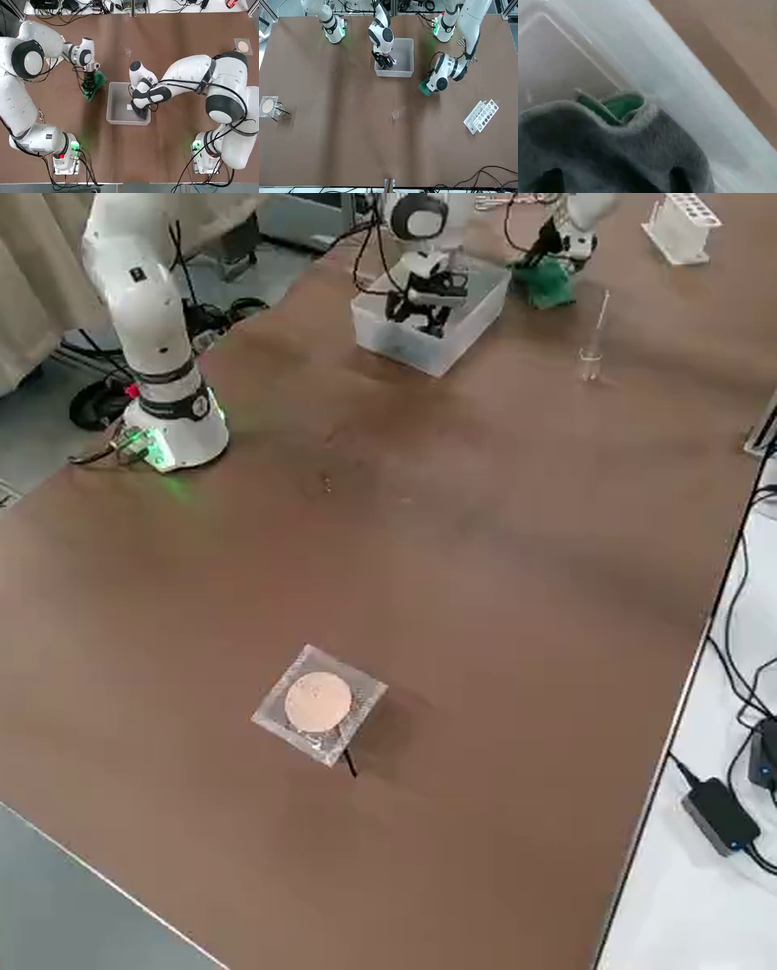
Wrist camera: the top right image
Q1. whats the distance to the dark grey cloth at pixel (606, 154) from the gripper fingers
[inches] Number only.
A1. 1.1

